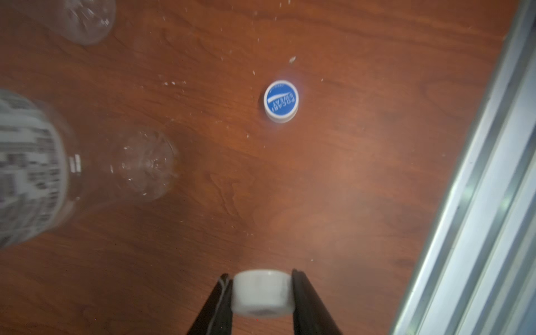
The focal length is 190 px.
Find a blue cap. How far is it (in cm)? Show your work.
Pixel: (280, 100)
Endpoints: (263, 101), (299, 101)
Span in pixels = 299 - 263 = 36 px
Actual span ≈ 3.2 cm
Distance from the camera = focal length * actual span / span in pixels = 190 * 3.2 / 36 = 16.9 cm
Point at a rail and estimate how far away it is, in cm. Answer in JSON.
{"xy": [478, 203], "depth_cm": 16.4}
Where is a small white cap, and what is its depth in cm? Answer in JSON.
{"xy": [262, 292], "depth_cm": 7.9}
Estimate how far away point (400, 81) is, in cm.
16.4
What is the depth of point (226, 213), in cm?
18.9
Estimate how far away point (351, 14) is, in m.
0.17
